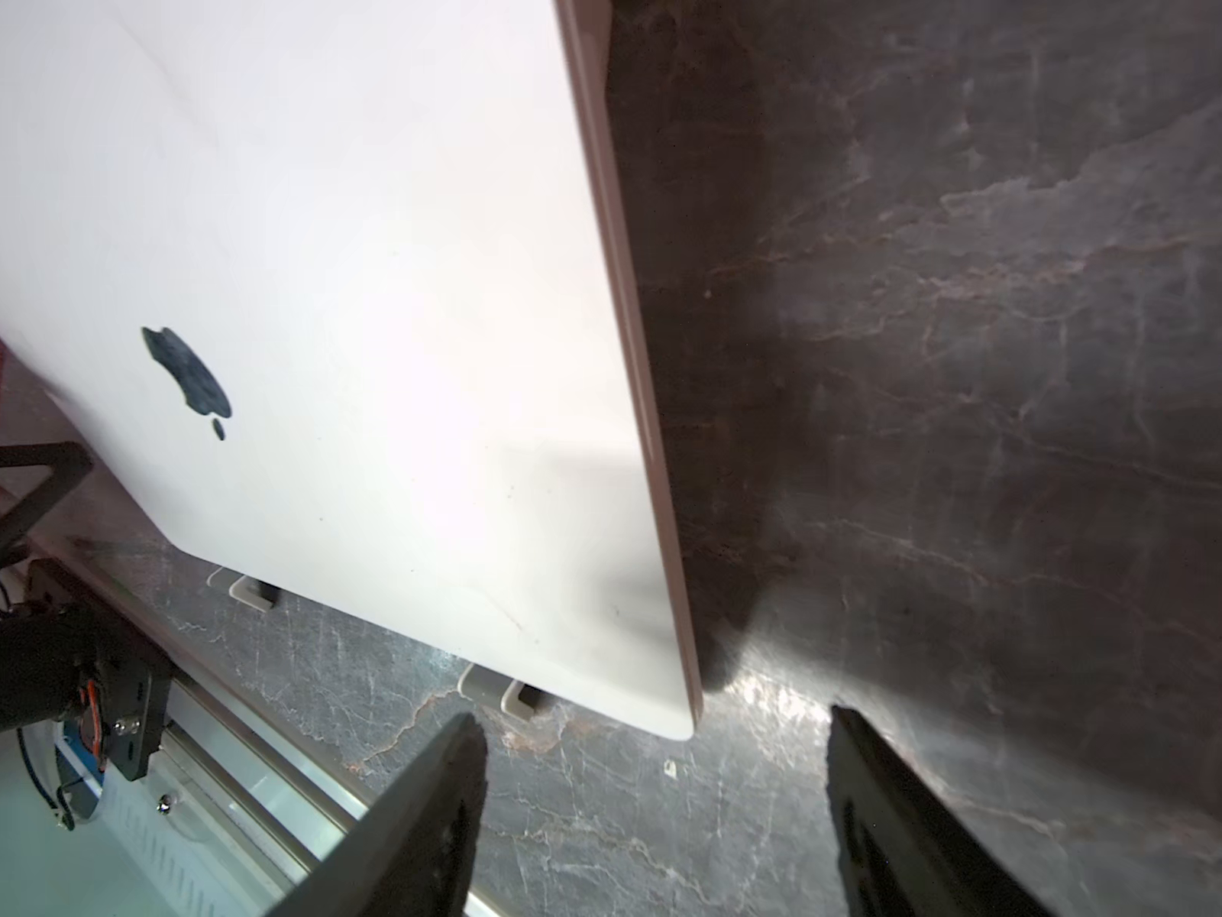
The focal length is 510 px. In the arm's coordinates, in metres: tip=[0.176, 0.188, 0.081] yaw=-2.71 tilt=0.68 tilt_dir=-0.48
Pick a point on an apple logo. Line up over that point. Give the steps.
Apple logo: pixel (205, 396)
Going straight down, the gripper lands at: (753, 638)
Offset right in the picture ~ -0.171 m
Offset up in the picture ~ 0.071 m
Picture right, in the arm's axes = (cos(yaw), sin(yaw)) = (cos(-2.71), sin(-2.71)) = (-0.908, -0.418)
Picture up, in the arm's axes = (-sin(yaw), cos(yaw)) = (0.418, -0.908)
Move = offset right * picture right + offset up * picture up = -0.171 * (-0.908, -0.418) + 0.071 * (0.418, -0.908) = (0.185, 0.007) m
New position = tip + move = (0.176, 0.188) + (0.185, 0.007) = (0.361, 0.195) m
Distance to move = sqrt(0.185**2 + 0.007**2) = 0.185 m
Lined up to begin with (within 0.02 m)? 0.185 >= 0.02, so no
